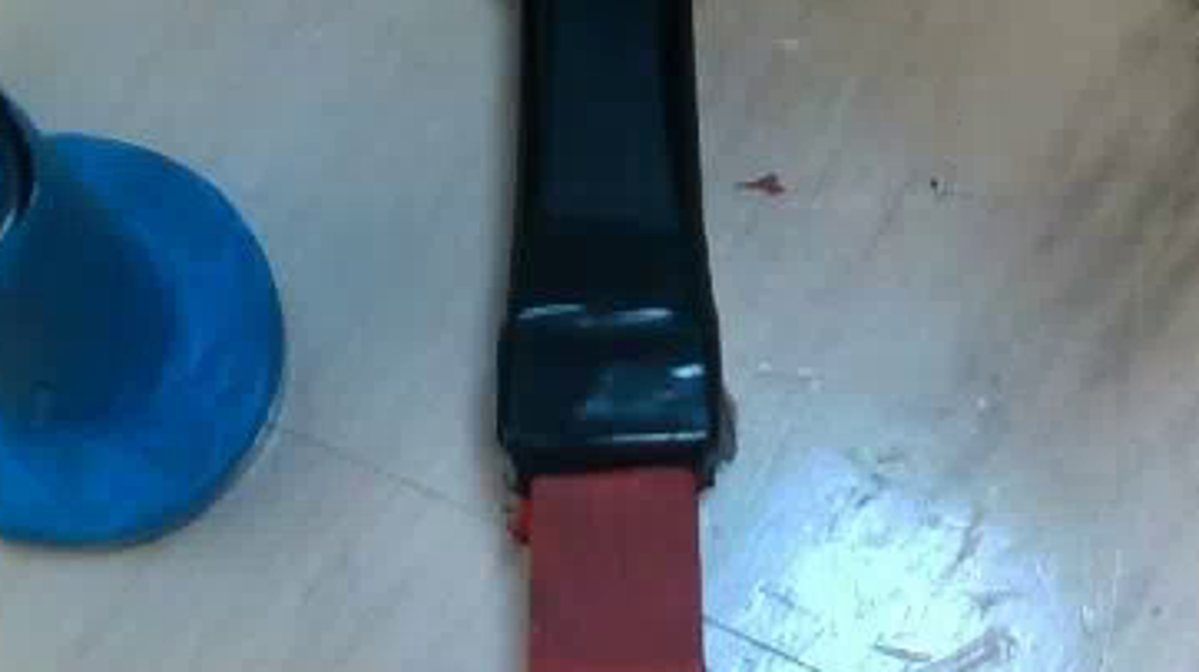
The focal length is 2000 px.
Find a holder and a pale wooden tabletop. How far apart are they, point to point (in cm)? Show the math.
Holder: at (604, 167), depth ~ 23.3 cm
Pale wooden tabletop: at (1184, 428), depth ~ 25.3 cm
Offset in the image plane ~ 7.9 cm
Depth offset = 25.3 - 23.3 = 2.0 cm
Total distance = sqrt(offset in the image plane**2 + depth offset**2) = sqrt(7.9**2 + 2.0**2) = 8.1 cm
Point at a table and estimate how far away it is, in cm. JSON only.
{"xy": [1184, 263], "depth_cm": 25.6}
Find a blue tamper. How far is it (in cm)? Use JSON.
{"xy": [21, 312], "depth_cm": 19.9}
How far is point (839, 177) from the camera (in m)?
0.258
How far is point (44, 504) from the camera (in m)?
0.238
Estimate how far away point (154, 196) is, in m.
0.241
